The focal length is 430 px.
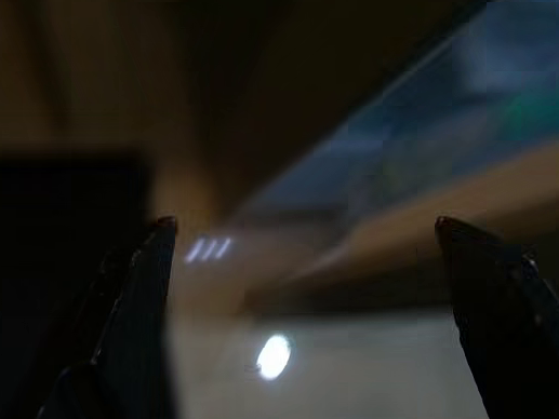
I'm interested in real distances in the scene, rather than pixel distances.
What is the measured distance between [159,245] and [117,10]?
0.87 m

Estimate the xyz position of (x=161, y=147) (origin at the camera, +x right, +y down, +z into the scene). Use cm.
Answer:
(-22.6, -11.9, 82.8)

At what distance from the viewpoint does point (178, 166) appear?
0.83 m

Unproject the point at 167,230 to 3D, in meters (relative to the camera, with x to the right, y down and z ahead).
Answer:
(-0.025, 0.005, 0.098)

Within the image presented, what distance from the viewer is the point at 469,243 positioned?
0.293ft

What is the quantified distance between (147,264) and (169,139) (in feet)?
2.58

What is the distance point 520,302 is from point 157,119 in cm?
82.4

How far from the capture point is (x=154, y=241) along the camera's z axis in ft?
0.28

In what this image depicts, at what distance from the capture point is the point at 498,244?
0.285 feet

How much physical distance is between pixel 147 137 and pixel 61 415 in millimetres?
810

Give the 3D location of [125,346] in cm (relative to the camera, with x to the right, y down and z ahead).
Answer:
(-2.7, 2.4, 7.5)

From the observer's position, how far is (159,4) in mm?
819

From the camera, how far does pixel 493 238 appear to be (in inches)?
3.54

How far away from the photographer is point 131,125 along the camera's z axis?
2.699 feet

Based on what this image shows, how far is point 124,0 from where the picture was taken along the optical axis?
2.679 ft

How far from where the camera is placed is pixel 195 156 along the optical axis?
0.83m
